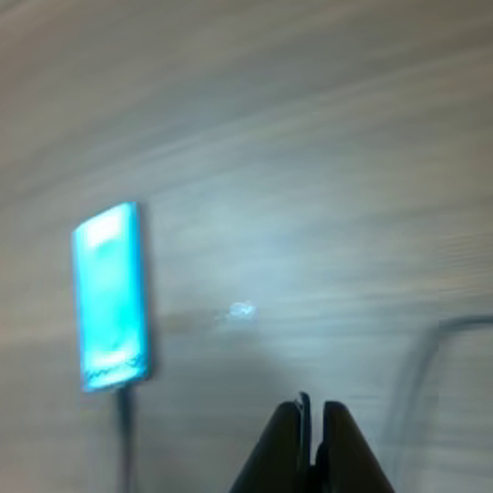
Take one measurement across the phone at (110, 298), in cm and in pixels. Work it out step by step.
Physical size ≈ 14.4 cm
Endpoints: (105, 211), (116, 384)
Apparent size = √((116 - 105)² + (384 - 211)²) = 173 px
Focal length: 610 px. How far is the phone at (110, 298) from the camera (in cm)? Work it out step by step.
Depth = focal length · physical size / apparent size = 610 · 14.4 / 173 = 50.8 cm
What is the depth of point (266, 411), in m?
0.402
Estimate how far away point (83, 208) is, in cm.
54.5
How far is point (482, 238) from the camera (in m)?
0.349
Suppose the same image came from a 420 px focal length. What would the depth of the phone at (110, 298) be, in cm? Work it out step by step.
Depth = focal length · physical size / apparent size = 420 · 14.4 / 173 = 35.0 cm
